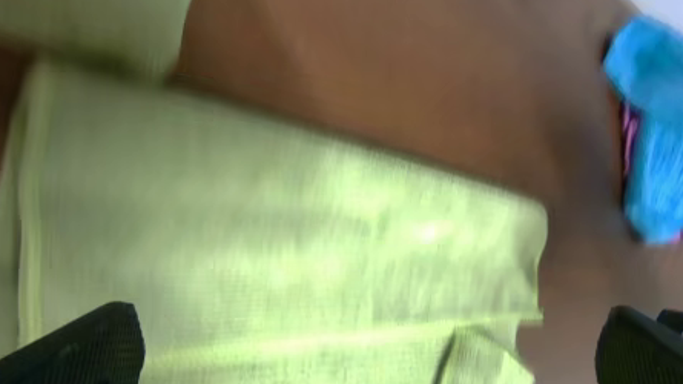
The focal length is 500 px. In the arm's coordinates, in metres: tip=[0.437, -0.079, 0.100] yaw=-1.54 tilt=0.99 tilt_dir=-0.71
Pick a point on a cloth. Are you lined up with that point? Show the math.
Cloth: at (321, 266)
Spot straight below the gripper: (130, 296)
Offset right in the image: about 0.085 m
Offset up in the image: about 0.009 m
Image right, in the arm's axes = (cos(yaw), sin(yaw)) = (cos(-1.54), sin(-1.54)) = (0.031, -1.000)
Image up, in the arm's axes = (-sin(yaw), cos(yaw)) = (1.000, 0.031)
Move = offset right * image right + offset up * image up = 0.085 * (0.031, -1.000) + 0.009 * (1.000, 0.031) = (0.012, -0.085) m
New position = tip + move = (0.437, -0.079) + (0.012, -0.085) = (0.449, -0.164) m
Length of the move = sqrt(0.012^2 + (-0.085)^2) = 0.086 m
Lined up (within 0.02 m)? 0.086 >= 0.02, so no
